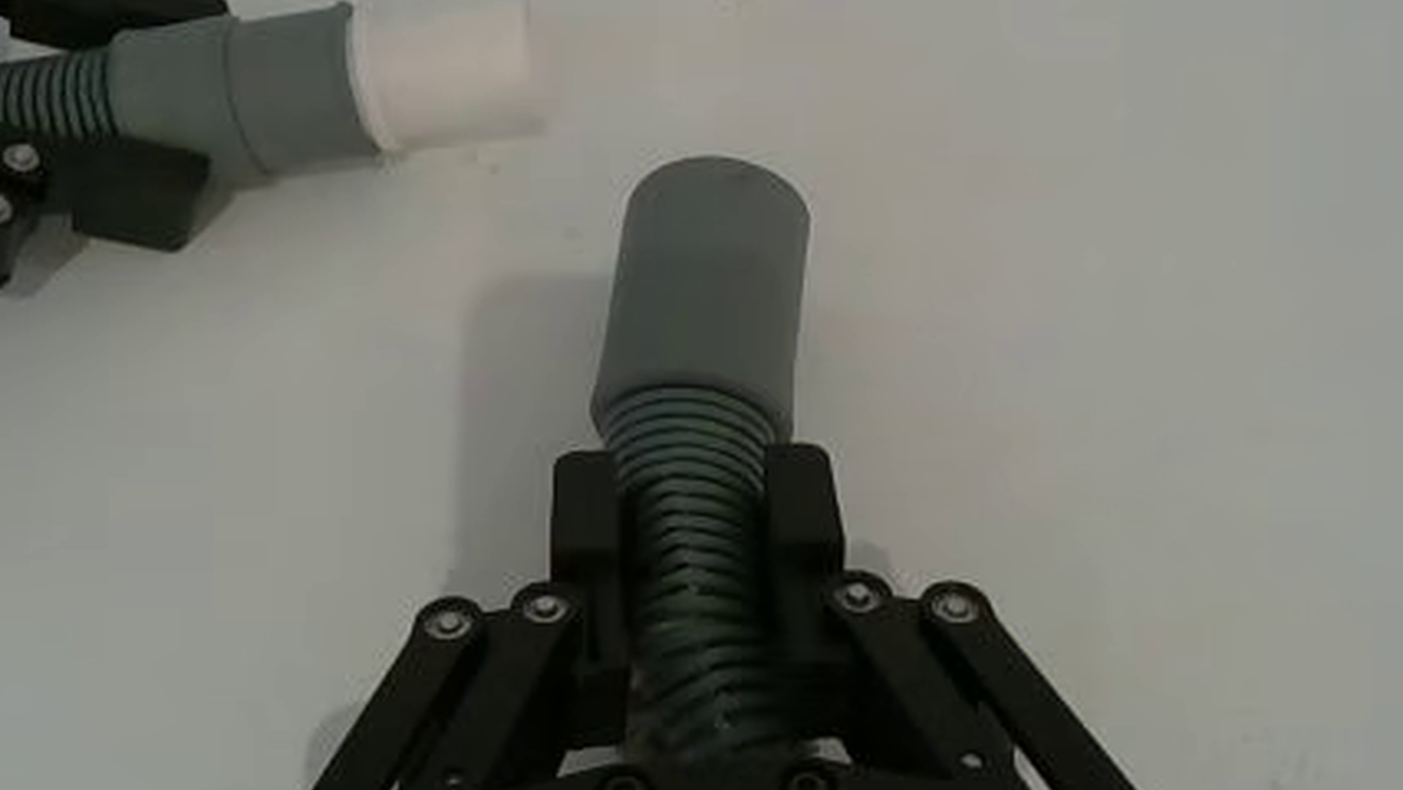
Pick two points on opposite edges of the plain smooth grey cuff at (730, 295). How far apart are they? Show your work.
Real size ≈ 2.5 cm
Edges: (614, 286), (801, 302)
Size in pixels = √((801 - 614)² + (302 - 286)²) = 188 px
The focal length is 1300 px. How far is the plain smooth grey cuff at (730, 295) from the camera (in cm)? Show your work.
Depth = focal length × real size / size in pixels = 1300 × 2.5 / 188 = 17.3 cm
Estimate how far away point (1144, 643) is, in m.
0.158
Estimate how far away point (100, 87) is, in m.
0.178
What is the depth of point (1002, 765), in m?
0.127
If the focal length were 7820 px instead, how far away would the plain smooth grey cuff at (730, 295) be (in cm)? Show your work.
Depth = focal length × real size / size in pixels = 7820 × 2.5 / 188 = 104.0 cm
